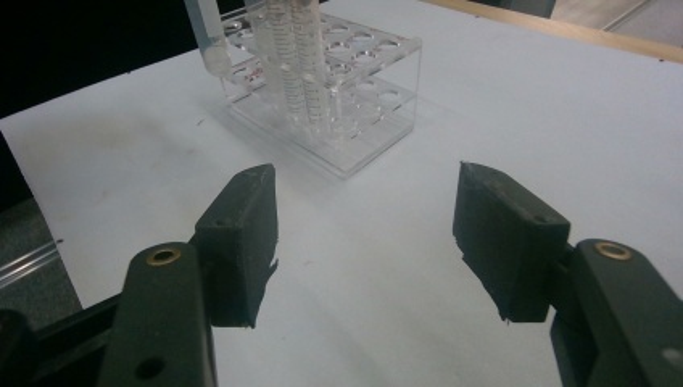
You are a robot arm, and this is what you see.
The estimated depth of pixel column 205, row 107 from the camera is 32.8 cm.
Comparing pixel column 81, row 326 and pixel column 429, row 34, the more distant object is pixel column 429, row 34.
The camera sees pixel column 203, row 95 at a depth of 34.3 cm.
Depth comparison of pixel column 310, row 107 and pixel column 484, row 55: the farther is pixel column 484, row 55.
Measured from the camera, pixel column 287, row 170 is 25.9 cm away.
